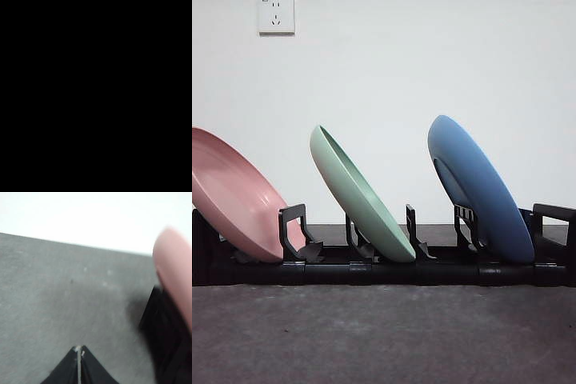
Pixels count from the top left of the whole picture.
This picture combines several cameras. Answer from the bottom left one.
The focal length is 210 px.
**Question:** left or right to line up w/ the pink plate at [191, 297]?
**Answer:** Right

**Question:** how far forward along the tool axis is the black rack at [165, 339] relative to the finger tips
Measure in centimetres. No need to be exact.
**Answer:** 13 cm

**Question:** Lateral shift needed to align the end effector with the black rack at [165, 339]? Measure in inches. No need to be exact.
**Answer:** 4 in right

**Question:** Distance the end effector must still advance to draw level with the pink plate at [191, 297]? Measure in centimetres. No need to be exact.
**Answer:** 8 cm

